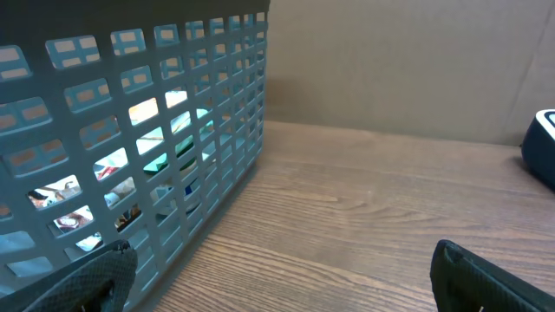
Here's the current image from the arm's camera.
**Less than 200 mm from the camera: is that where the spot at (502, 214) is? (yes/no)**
No

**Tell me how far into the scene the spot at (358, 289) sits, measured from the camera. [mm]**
~278 mm

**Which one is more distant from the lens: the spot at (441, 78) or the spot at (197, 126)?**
The spot at (441, 78)

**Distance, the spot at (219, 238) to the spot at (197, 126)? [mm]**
~154 mm

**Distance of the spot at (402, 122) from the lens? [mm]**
~587 mm

